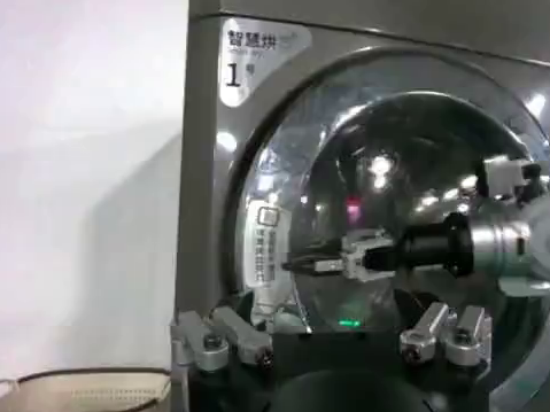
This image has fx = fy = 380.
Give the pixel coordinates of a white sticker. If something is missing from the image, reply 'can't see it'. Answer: (268, 243)
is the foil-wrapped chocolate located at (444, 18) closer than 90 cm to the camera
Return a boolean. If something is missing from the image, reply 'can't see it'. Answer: can't see it
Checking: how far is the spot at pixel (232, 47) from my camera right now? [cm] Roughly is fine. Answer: 52 cm
